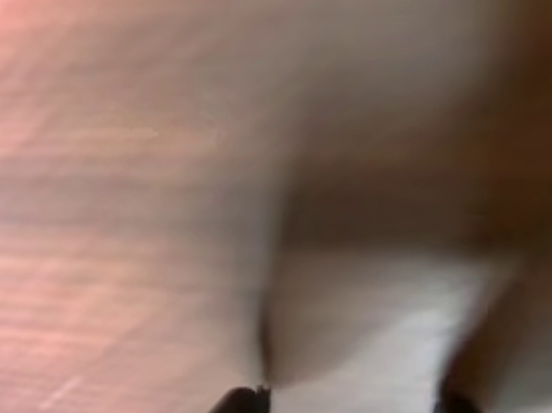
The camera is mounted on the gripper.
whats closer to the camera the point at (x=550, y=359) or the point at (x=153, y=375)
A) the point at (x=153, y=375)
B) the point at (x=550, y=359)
B

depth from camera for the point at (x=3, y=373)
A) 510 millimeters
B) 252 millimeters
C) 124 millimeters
C

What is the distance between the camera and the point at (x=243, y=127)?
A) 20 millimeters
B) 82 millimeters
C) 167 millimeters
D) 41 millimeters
B

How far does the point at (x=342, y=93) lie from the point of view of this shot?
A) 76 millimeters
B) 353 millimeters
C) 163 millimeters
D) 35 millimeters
A

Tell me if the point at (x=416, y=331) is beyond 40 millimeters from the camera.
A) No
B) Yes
B

